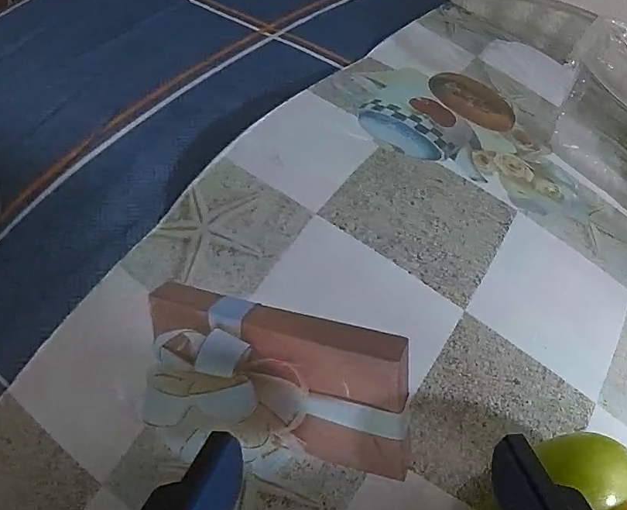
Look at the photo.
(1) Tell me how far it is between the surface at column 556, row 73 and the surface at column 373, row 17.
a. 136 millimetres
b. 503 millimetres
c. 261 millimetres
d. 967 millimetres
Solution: a.
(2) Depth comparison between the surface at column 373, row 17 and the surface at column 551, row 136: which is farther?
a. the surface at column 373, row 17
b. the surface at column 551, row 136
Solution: a.
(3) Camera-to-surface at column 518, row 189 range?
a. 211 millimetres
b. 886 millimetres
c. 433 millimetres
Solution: a.
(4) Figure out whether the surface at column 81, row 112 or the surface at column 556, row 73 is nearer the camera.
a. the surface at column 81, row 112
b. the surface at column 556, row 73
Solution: a.
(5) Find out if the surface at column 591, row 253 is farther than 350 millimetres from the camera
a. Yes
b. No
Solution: b.
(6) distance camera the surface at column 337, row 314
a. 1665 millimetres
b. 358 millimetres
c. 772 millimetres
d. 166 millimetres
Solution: d.
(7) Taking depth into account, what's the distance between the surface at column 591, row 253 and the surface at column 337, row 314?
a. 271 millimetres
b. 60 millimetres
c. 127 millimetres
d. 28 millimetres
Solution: c.
